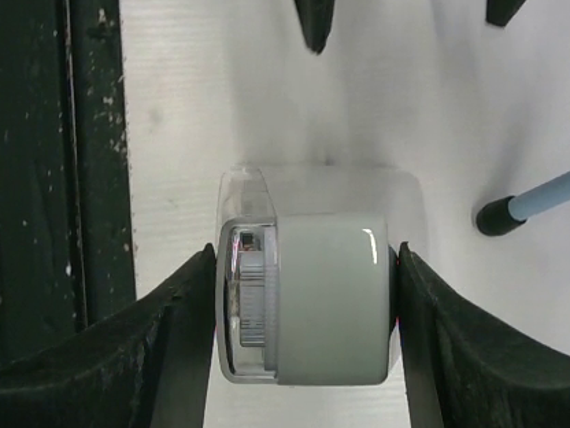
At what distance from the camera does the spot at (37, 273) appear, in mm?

324 mm.

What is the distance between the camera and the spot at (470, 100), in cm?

31.2 cm.

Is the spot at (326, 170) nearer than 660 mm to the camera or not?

Yes.

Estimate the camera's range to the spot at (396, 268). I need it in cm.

13.6 cm.

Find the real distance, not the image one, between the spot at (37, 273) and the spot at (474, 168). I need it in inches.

10.4 in.

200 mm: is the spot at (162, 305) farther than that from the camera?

No.

